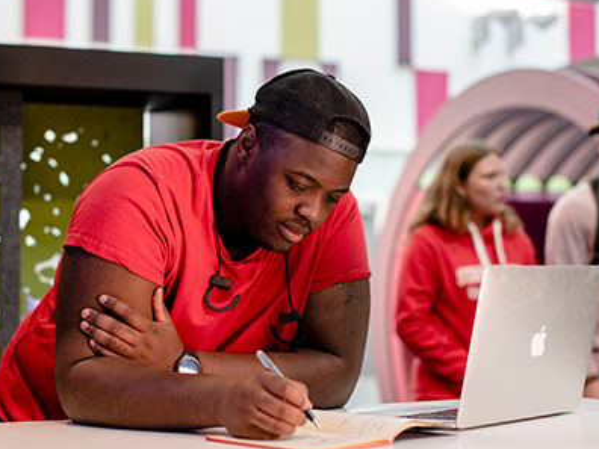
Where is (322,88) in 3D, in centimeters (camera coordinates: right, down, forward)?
(5, -26, 207)

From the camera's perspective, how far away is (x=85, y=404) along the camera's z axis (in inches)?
76.3

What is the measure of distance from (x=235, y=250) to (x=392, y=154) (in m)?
11.2

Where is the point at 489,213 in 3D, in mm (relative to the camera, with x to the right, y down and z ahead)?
(812, -45, 4568)

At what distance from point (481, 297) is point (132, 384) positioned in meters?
0.63

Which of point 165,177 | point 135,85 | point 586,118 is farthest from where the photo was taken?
point 586,118

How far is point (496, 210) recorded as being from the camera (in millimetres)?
4541

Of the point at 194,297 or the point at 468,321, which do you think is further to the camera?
the point at 468,321

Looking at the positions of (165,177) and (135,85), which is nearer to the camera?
(165,177)

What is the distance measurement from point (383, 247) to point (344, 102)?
5279mm

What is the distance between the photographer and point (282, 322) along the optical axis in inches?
90.8

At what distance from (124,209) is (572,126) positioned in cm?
582

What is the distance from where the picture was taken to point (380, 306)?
7172 millimetres

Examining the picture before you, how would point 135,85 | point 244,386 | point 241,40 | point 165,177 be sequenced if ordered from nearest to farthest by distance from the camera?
point 244,386 < point 165,177 < point 135,85 < point 241,40

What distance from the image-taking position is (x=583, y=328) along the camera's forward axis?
2.22m

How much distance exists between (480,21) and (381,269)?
769cm

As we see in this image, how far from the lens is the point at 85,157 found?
395 centimetres

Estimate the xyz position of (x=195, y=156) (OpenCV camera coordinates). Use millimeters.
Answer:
(-220, -145, 2264)

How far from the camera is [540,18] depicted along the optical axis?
46.5 ft

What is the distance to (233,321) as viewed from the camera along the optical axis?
7.32 feet

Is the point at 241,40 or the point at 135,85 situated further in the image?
the point at 241,40

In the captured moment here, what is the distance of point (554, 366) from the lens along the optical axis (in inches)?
84.3

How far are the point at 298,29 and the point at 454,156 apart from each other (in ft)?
27.8
